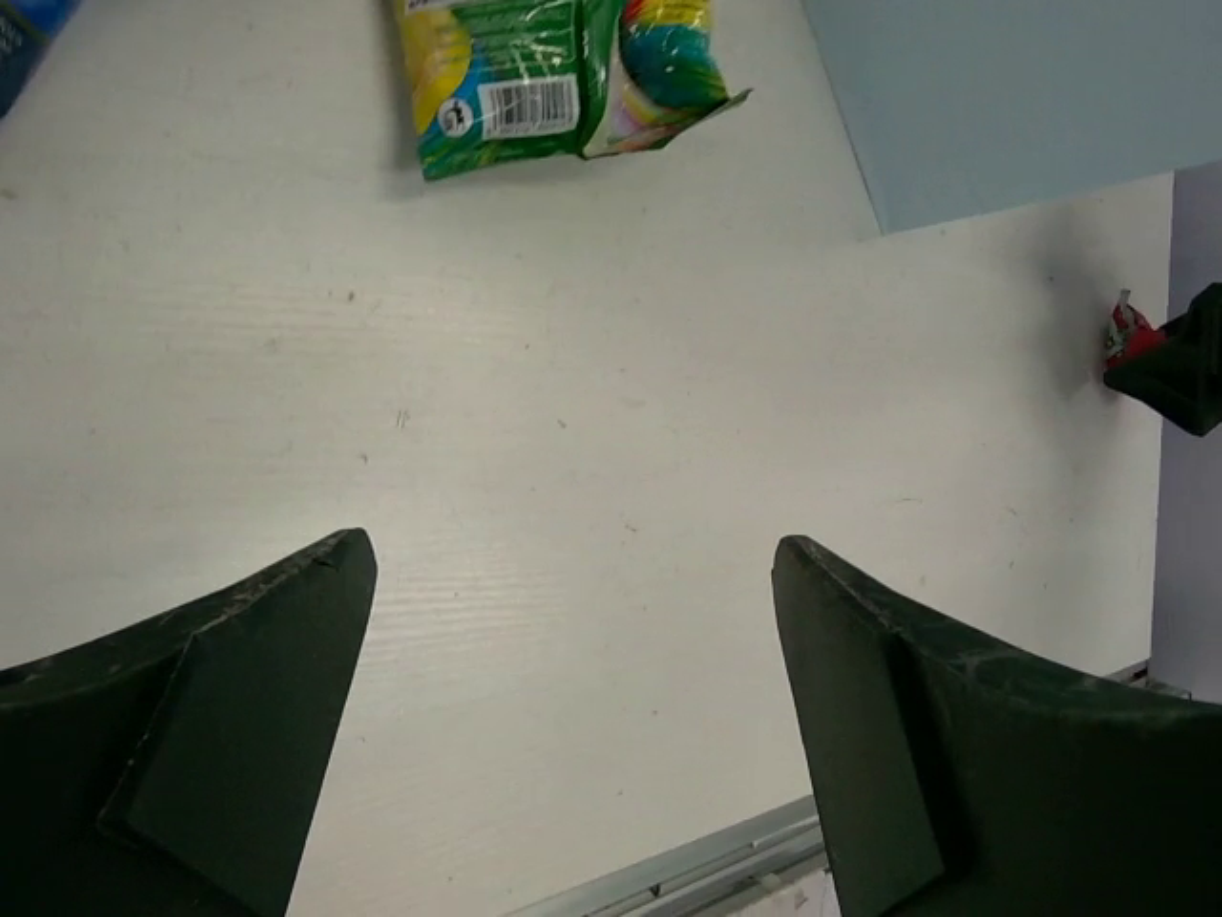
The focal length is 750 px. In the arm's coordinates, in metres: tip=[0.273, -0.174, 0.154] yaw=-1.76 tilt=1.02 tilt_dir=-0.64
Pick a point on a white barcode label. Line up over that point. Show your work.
White barcode label: pixel (541, 106)
Spot straight below the gripper: (356, 509)
Error right in the image ≈ 0.049 m
Error up in the image ≈ 0.138 m
Image right, in the arm's axes = (cos(yaw), sin(yaw)) = (cos(-1.76), sin(-1.76)) = (-0.188, -0.982)
Image up, in the arm's axes = (-sin(yaw), cos(yaw)) = (0.982, -0.188)
Move = error right × image right + error up × image up = 0.049 × (-0.188, -0.982) + 0.138 × (0.982, -0.188) = (0.126, -0.074) m
Target = tip + move = (0.273, -0.174) + (0.126, -0.074) = (0.399, -0.248) m
Distance to move = √(0.126² + (-0.074)²) = 0.146 m
Lined up before moving (within 0.02 m)? 0.146 ≥ 0.02, so no
